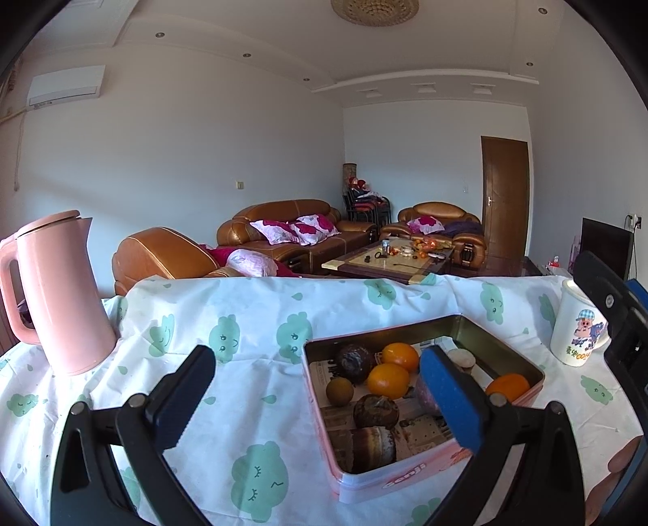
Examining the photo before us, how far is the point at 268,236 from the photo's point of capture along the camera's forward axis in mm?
2393

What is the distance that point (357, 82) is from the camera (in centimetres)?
297.0

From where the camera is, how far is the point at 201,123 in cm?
207.9

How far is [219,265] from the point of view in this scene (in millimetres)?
1321

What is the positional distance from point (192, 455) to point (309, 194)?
12.729 feet

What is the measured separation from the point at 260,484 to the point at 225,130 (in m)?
3.057

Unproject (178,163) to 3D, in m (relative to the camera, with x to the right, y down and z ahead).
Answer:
(-1.380, -1.137, 2.015)

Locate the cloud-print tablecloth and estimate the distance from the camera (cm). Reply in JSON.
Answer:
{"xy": [251, 324], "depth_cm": 30.4}

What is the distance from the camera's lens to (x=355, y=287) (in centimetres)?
32.4

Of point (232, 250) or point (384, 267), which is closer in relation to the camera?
point (232, 250)

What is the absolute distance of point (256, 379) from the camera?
9.48 inches

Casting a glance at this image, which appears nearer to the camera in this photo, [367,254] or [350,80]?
[367,254]

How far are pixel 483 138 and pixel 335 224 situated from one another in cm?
307.1

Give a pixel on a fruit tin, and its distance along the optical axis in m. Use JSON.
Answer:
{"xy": [405, 474], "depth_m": 0.107}

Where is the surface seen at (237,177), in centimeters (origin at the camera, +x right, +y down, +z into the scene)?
(-92.7, -117.5, 265.1)

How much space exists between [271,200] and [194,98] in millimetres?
1701

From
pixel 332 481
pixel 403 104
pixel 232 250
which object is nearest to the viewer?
pixel 332 481

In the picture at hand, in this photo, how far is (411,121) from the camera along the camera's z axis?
3.566m

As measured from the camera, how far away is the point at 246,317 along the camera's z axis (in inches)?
12.18
